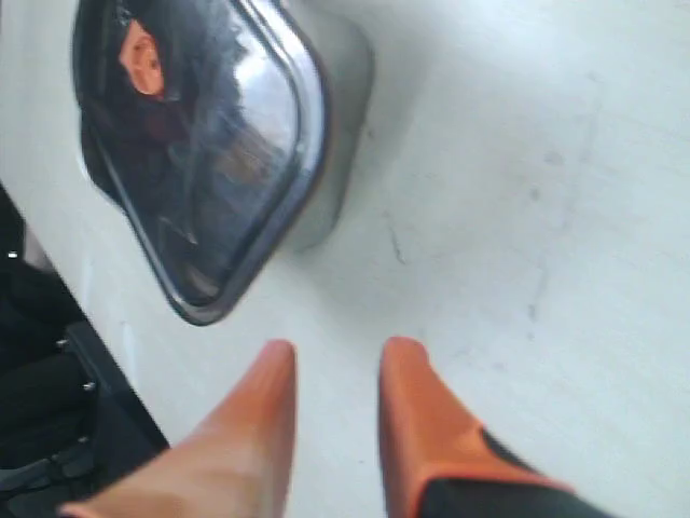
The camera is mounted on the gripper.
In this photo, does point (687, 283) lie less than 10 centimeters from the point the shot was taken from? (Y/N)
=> N
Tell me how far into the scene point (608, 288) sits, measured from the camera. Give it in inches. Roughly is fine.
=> The camera is 8 inches from point (608, 288).
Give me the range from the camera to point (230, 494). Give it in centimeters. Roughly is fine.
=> The camera is 6 centimeters from point (230, 494).
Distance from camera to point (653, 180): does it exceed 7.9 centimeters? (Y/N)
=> Y
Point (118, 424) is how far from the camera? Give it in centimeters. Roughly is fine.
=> Point (118, 424) sits about 51 centimeters away.
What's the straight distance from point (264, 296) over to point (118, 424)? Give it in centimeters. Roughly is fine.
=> Roughly 27 centimeters in a straight line.
